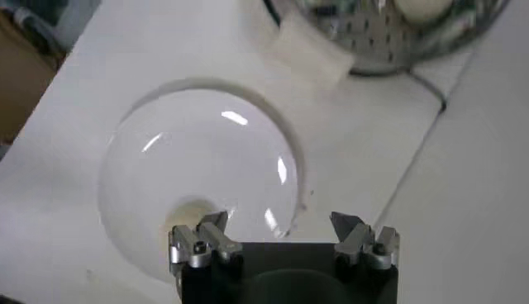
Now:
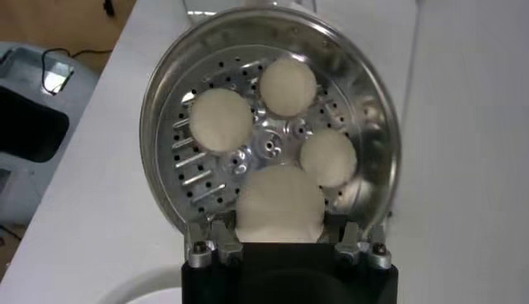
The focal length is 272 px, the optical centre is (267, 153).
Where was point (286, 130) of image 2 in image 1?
out of view
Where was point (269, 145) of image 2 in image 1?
out of view
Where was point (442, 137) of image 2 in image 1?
out of view
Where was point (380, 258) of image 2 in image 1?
on the gripper
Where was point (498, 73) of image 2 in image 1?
out of view
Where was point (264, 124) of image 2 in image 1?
out of view
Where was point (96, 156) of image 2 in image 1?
out of view
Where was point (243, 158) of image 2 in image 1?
out of view
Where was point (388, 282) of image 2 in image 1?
on the gripper
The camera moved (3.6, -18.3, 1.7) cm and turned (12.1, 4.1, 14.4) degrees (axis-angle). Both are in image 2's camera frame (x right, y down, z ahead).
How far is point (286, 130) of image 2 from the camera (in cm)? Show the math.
Match in image 1: out of view, so can't triangulate
Estimated depth ≈ 36.3 cm
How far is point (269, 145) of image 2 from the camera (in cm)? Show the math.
Match in image 1: out of view, so can't triangulate
Estimated depth ≈ 35.5 cm
